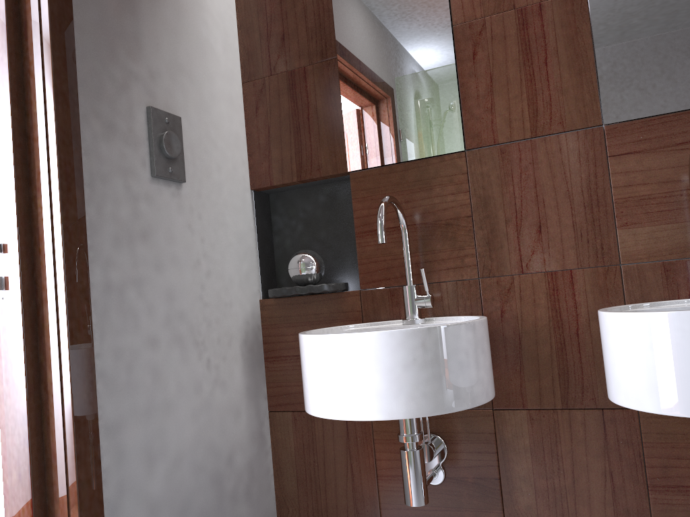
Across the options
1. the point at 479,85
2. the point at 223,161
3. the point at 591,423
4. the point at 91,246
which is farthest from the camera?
the point at 223,161

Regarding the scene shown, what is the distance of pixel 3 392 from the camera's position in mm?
1120

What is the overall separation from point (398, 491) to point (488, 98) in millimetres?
1011

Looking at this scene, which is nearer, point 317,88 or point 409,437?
point 409,437

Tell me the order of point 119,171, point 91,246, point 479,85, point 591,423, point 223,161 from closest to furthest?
1. point 91,246
2. point 119,171
3. point 591,423
4. point 479,85
5. point 223,161

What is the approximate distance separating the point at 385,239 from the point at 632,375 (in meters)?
0.56

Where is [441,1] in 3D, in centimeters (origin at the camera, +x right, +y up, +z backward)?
(24, 65, -151)

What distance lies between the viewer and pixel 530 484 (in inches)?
55.1

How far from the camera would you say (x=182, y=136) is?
1.48 metres

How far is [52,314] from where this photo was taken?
1113 millimetres

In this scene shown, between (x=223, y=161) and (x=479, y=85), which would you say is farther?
(x=223, y=161)

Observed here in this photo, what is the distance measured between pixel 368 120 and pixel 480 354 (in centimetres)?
71

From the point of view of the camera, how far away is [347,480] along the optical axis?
159cm

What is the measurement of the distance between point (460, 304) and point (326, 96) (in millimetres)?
672

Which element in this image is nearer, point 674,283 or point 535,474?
point 674,283

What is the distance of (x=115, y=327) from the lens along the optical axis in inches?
47.6

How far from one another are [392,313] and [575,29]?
31.6 inches

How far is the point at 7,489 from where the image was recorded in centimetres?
113

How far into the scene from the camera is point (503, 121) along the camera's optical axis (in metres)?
1.44

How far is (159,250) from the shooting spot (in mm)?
1352

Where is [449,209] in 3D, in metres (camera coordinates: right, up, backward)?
(0.26, 0.12, -1.49)

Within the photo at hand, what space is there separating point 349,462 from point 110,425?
664 mm

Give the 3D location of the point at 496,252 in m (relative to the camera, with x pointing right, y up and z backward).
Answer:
(0.37, 0.01, -1.44)
